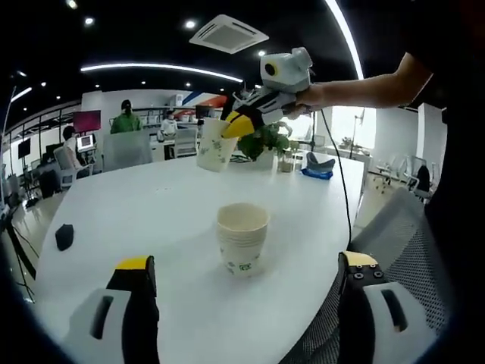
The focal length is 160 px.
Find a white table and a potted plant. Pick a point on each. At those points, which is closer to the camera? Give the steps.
White table: pixel (137, 205), depth ~ 42.7 cm
Potted plant: pixel (264, 140), depth ~ 82.7 cm
Depths: 42.7 < 82.7
Answer: white table
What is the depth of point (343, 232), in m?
0.338
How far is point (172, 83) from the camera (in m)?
4.213
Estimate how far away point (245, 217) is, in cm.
24.1
